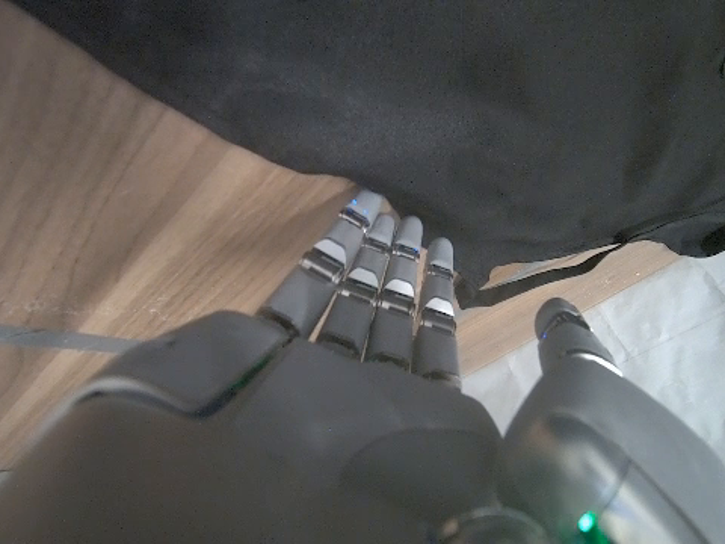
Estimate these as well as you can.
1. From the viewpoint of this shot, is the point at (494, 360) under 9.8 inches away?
No
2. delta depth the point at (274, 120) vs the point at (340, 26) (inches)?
0.8 inches
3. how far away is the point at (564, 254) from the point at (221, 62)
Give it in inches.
11.4 inches
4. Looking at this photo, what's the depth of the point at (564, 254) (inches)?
11.3 inches
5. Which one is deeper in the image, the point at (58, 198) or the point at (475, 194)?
The point at (475, 194)
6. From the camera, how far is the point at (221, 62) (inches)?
4.7 inches
